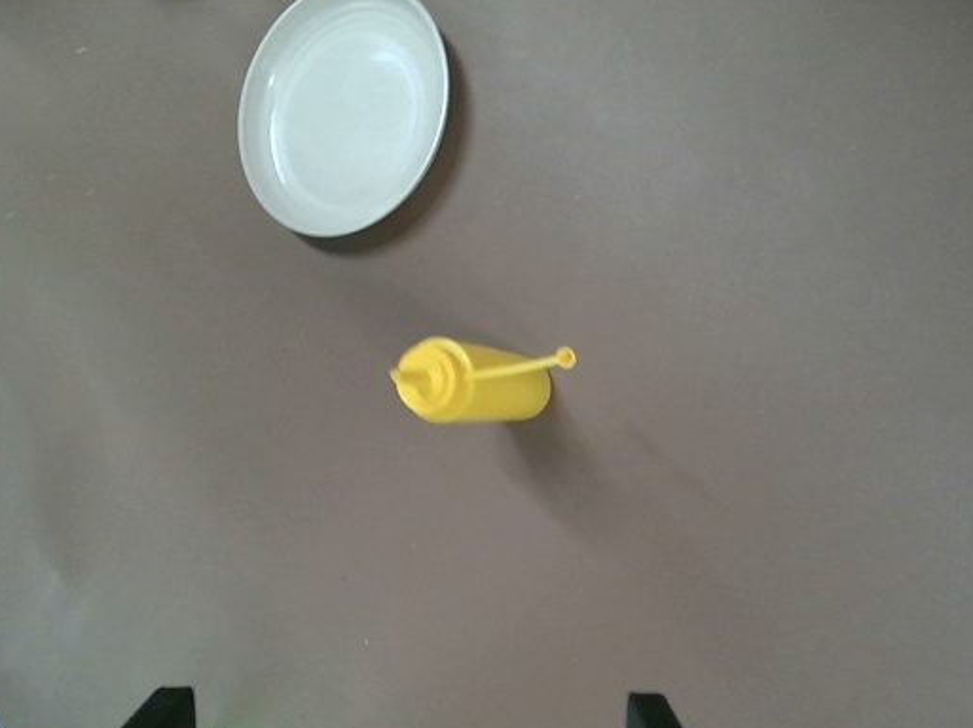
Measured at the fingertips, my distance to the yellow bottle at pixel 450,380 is 25.9 centimetres.
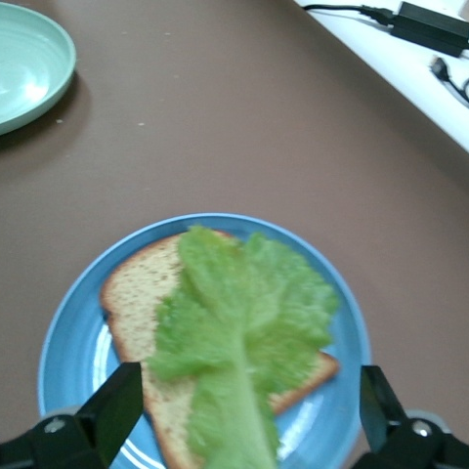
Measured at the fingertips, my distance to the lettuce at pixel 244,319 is 6.2 centimetres.
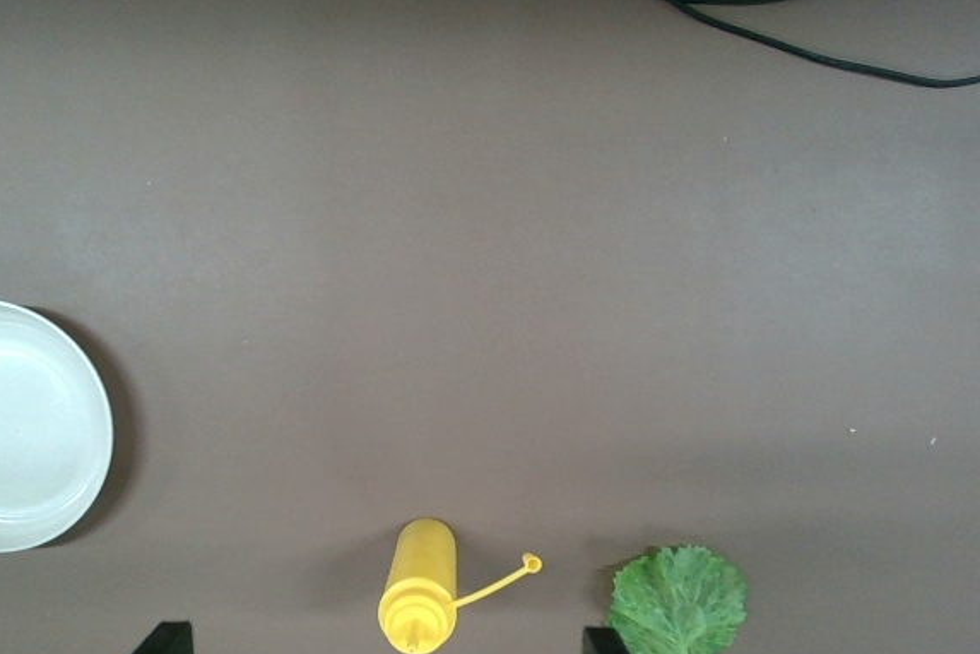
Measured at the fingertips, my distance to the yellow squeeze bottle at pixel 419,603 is 23.4 centimetres.
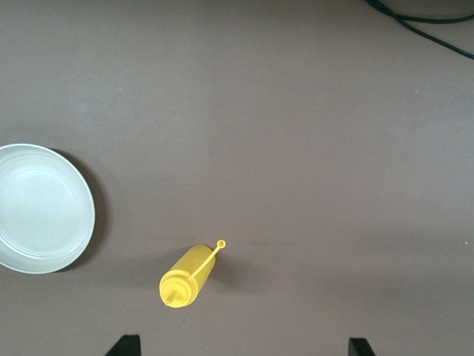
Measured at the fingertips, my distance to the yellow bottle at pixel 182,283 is 27.6 centimetres.
